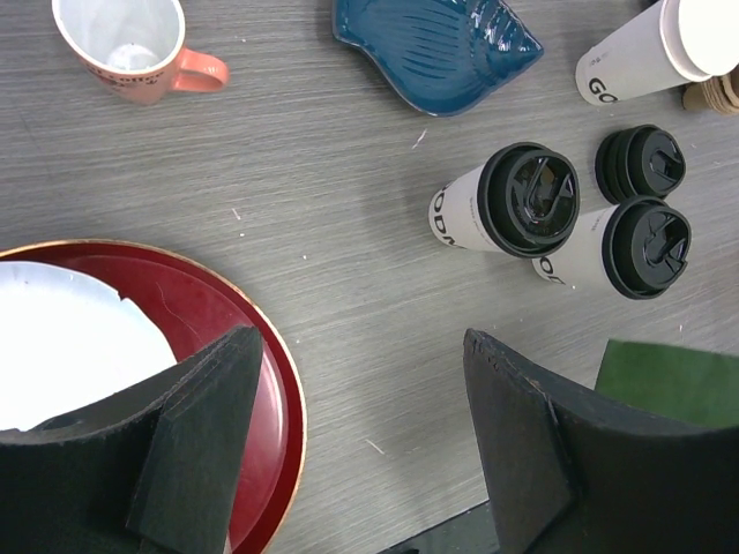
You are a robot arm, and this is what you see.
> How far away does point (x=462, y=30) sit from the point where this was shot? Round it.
43 cm
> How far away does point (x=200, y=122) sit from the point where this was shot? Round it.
36 cm
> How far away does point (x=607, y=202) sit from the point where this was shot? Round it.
52 cm
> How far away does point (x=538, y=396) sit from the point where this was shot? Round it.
9 cm
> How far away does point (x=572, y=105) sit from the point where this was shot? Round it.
50 cm
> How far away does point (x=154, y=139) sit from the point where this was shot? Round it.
35 cm
